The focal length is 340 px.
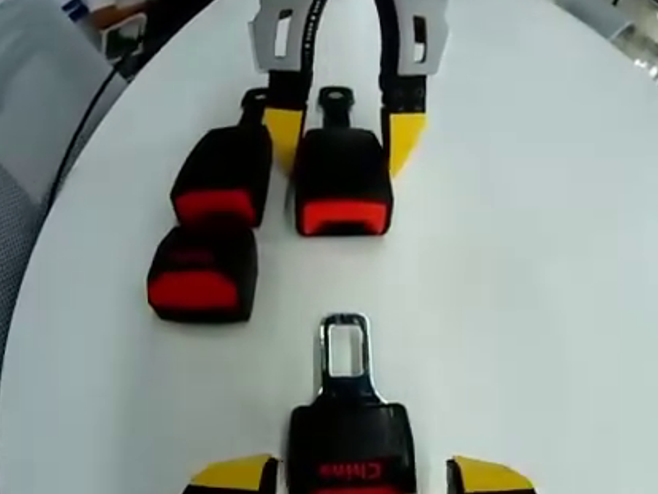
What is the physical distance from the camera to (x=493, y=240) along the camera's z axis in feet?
0.640

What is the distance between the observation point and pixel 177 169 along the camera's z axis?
0.743 ft

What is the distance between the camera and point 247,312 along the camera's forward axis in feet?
0.506

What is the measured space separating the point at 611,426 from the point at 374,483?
0.512 ft

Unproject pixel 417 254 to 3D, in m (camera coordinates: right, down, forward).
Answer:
(0.050, 0.004, 0.187)

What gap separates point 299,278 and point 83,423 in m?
0.150

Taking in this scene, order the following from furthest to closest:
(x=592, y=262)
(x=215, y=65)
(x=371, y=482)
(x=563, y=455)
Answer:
(x=215, y=65), (x=592, y=262), (x=563, y=455), (x=371, y=482)

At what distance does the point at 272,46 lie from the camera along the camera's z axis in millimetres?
154

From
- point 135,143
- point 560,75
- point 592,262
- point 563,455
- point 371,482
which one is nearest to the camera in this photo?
point 371,482

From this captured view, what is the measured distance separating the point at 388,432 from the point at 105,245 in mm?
204

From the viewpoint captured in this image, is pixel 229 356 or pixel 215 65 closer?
pixel 229 356

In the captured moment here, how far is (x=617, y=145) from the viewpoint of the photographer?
28.8 cm

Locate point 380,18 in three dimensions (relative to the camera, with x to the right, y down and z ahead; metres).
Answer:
(0.026, -0.130, 0.156)

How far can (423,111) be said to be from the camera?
18.0 centimetres

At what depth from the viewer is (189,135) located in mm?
248

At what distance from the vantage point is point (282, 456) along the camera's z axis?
12.9cm

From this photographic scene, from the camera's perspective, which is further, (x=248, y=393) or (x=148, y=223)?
(x=148, y=223)

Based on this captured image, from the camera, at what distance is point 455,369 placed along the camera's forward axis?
0.152 m

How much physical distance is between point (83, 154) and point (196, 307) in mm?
229

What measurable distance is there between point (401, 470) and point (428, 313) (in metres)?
0.084

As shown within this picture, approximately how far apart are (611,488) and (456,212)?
0.676 feet

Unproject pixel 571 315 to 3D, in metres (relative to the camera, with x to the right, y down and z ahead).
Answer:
(0.150, 0.037, 0.168)

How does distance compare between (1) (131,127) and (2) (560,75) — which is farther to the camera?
(2) (560,75)
